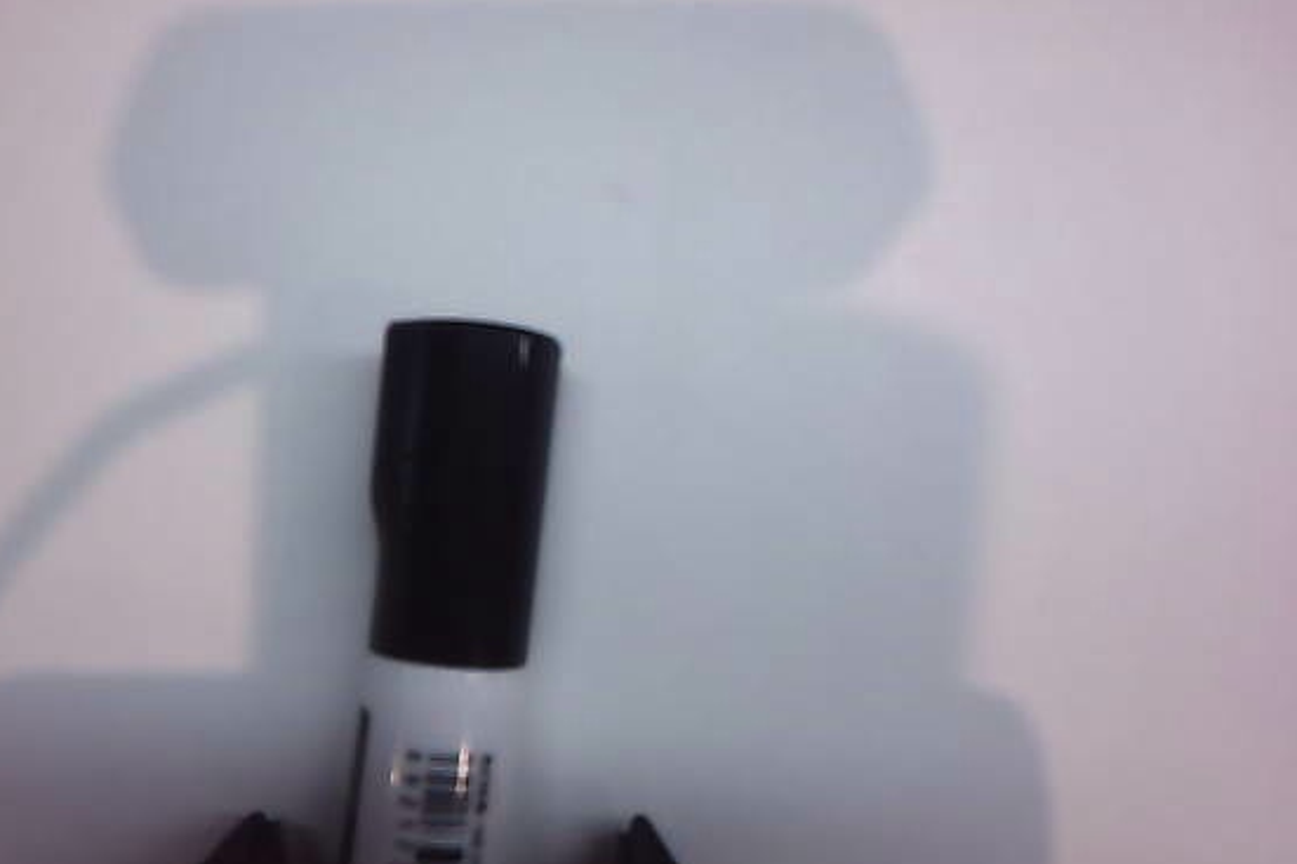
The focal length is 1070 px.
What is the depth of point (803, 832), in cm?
10.8
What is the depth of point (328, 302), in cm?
11.2
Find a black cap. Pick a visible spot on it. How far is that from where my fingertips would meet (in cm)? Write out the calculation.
Where the fingertips would meet: pixel (457, 860), depth ≈ 9.6 cm
Black cap: pixel (467, 387), depth ≈ 9.5 cm
Forward = object depth - fingertip depth = 9.5 - 9.6 = -0.1 cm
Right of the fingertips ≈ 0.1 cm
Down from the fingertips ≈ -4.2 cm
Distance = sqrt(forward^2 + right^2 + down^2) = sqrt((-0.1)^2 + 0.1^2 + (-4.2)^2) = 4.2 cm
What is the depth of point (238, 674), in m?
0.110
